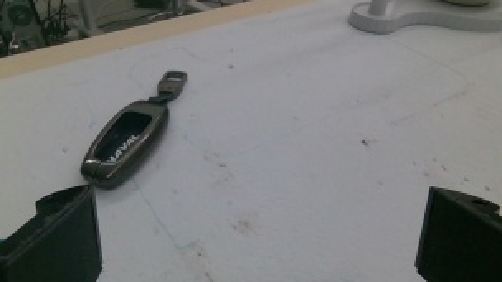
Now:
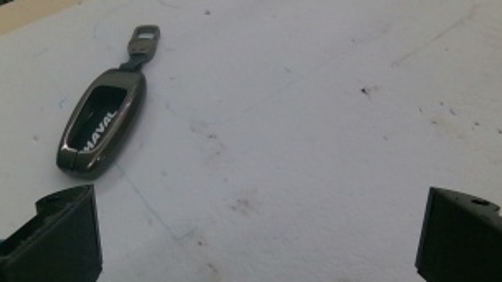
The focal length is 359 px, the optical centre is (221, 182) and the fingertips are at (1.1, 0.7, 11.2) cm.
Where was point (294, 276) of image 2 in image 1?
out of view
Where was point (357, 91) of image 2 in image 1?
[357, 142]
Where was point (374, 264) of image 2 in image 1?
out of view
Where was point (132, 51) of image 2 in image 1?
[161, 89]
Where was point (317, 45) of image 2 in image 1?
[325, 101]
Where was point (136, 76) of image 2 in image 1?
[161, 108]
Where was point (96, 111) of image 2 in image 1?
[121, 133]
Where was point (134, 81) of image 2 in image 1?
[159, 112]
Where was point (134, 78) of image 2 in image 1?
[159, 109]
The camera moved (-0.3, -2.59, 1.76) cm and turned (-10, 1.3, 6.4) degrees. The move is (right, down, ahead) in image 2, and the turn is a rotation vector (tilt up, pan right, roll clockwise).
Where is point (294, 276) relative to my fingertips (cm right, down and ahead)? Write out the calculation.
In image 1: out of view, so can't triangulate
Depth ≈ 17.9 cm
Right of the camera = (x − centre x) × depth ÷ focal length = (294 − 221) × 17.9 ÷ 359 = 3.6 cm
Down from the camera = (y − centre y) × depth ÷ focal length = (276 − 182) × 17.9 ÷ 359 = 4.7 cm
Offset = (right, down, depth) − fingertips = (3.6, 4.7, 17.9) − (1.1, 0.7, 11.2) = (2.5, 4.0, 6.7) cm
Would closing now pinch that exact spot? no
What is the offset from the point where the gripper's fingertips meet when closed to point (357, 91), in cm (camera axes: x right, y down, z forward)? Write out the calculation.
In image 1: (357, 142)
Lens distortion: small
With the camera's turn undone = (357, 142) rotated by (10, -1.3, -6.4) degrees = (344, 62)
Shift in y = 62 − 91 = -29 px
Pixels from centre = 62 − 182 = -120 px
Depth = (focal length × move down − pixels from centre × move ahead) ÷ shift = (359 × (-2.59) − (-120) × 1.76) ÷ (-29) = (-929.81 − (-211.2)) ÷ (-29) = -718.61 ÷ (-29) = 24.8 cm
Right of the camera = (x − centre x) × depth ÷ focal length = (357 − 221) × 24.8 ÷ 359 = 9.4 cm
Down from the camera = (y − centre y) × depth ÷ focal length = (91 − 182) × 24.8 ÷ 359 = -6.3 cm
Offset = (right, down, depth) − fingertips = (9.4, -6.3, 24.8) − (1.1, 0.7, 11.2) = (8.3, -7.0, 13.6) cm
Would closing now pinch that exact spot? no
